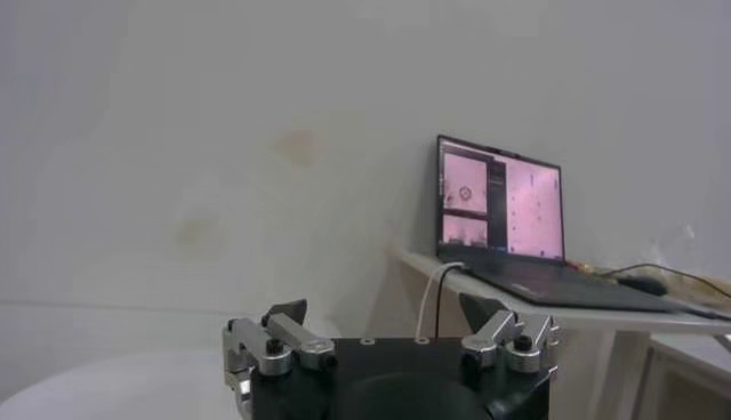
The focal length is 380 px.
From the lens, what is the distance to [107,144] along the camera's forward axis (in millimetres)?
616

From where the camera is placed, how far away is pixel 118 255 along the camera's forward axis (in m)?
0.628

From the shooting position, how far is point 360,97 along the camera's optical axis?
0.754 m

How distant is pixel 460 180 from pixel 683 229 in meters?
0.849

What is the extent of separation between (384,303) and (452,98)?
1.543 feet

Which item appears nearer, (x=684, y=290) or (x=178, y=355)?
(x=178, y=355)

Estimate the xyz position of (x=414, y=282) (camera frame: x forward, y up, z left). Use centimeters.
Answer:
(82.7, -14.4, -10.0)

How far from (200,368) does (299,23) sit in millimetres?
605

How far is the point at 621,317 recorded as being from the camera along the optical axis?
0.532 m

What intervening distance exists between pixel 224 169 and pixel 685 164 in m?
1.288

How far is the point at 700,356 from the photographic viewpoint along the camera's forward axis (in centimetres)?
93.5

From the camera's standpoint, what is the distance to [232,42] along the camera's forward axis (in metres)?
0.665

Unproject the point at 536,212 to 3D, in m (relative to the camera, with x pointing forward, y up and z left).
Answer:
(0.855, 0.009, -0.382)

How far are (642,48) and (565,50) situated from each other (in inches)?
10.83

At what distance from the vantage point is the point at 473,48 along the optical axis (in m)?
0.831

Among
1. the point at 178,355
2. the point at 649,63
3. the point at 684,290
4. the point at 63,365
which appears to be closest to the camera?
the point at 178,355

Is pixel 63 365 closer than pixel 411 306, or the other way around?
pixel 63 365

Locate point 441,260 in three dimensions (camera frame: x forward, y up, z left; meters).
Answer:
(0.706, -0.082, -0.137)

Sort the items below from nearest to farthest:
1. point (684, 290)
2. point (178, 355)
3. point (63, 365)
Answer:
point (178, 355) < point (63, 365) < point (684, 290)

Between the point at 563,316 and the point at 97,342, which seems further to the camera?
the point at 97,342

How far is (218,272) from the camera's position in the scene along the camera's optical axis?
0.688m

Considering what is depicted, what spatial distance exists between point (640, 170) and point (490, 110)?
530 millimetres

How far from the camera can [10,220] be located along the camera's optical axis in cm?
57.5
